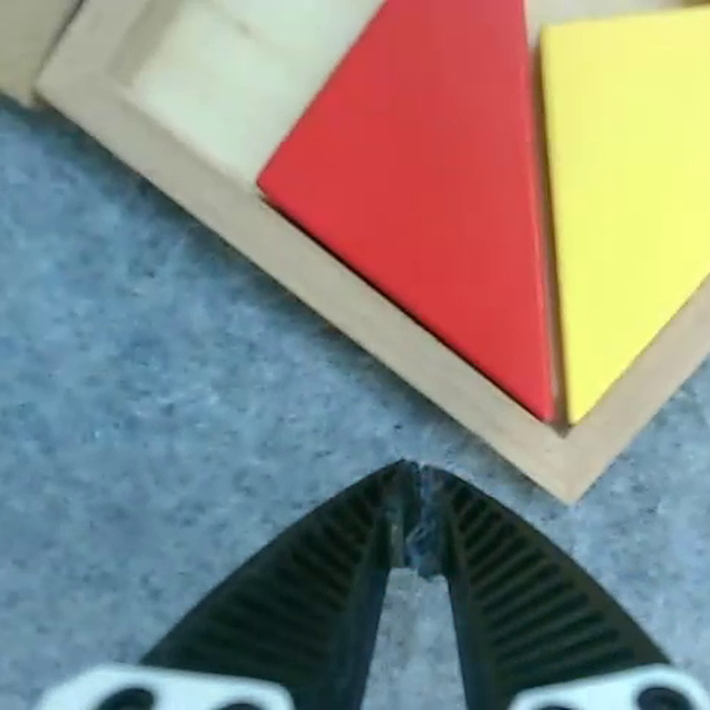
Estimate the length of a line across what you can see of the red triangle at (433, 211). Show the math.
Real size ≈ 5.0 cm
Endpoints: (296, 221), (538, 205)
Size in the image = √((538 - 296)² + (221 - 205)²) = 243 px
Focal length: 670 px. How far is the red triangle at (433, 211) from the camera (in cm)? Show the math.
Distance = focal length · real size / size in the image = 670 · 5.0 / 243 = 13.8 cm
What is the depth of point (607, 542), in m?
0.151
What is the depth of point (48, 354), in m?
0.146
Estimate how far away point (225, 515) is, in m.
0.150
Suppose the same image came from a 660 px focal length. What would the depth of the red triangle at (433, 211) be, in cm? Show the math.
Distance = focal length · real size / size in the image = 660 · 5.0 / 243 = 13.6 cm
